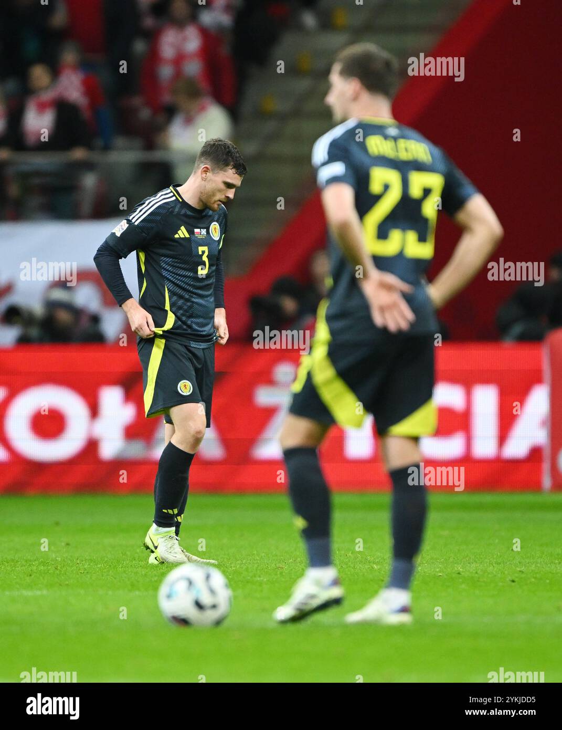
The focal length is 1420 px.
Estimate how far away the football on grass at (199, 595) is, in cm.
544.9
